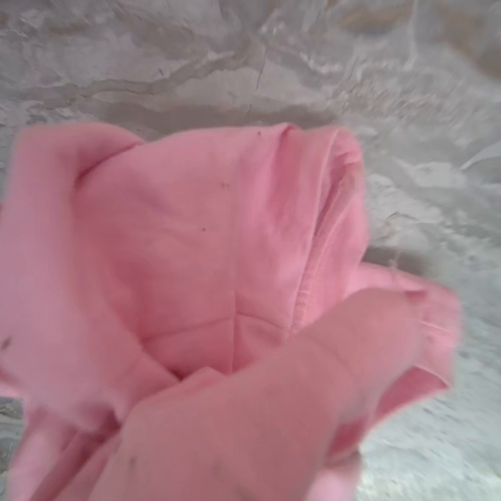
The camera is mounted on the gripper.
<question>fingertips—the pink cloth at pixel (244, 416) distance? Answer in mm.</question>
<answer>~33 millimeters</answer>
